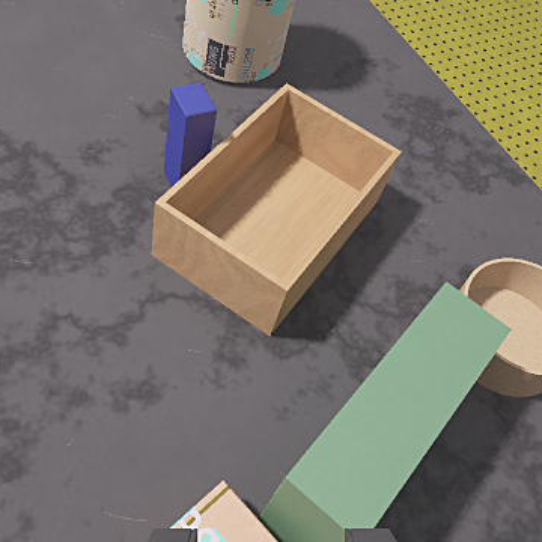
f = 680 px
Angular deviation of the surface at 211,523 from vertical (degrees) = 90
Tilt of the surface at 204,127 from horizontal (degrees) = 90
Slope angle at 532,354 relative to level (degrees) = 0
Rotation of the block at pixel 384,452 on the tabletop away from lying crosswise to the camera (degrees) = 51
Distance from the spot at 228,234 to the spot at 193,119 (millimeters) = 74
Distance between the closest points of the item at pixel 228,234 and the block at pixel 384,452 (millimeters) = 58
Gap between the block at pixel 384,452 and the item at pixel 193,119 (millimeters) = 153
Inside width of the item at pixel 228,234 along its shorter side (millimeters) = 77
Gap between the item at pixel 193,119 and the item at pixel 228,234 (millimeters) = 6
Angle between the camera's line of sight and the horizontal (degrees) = 54
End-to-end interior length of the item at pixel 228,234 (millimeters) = 123
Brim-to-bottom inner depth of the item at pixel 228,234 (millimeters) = 44
